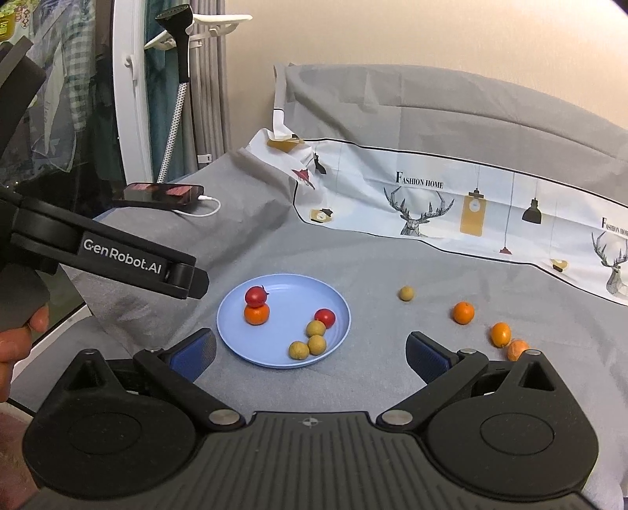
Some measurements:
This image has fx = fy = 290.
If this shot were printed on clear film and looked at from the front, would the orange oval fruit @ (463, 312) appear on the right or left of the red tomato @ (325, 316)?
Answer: right
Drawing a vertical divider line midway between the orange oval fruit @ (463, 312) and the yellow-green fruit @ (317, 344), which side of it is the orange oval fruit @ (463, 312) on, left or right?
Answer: right
